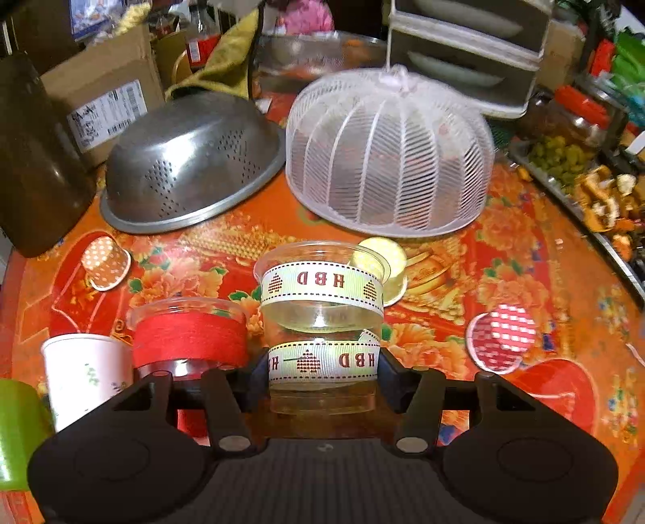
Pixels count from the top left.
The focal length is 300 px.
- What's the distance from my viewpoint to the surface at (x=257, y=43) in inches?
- About 13.4 in from the camera.
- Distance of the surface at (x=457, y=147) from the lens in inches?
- I'd say 8.2 in.
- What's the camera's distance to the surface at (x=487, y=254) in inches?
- It's roughly 9.7 in from the lens.
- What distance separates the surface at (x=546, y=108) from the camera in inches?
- It's 10.3 in away.
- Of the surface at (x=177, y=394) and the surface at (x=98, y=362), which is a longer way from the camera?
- That would be the surface at (x=98, y=362).
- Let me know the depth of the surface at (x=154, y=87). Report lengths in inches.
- Approximately 12.7 in.
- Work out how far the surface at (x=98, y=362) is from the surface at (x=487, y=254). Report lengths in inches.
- roughly 12.2 in
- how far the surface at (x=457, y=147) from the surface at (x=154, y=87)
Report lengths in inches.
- The distance is about 16.6 in.
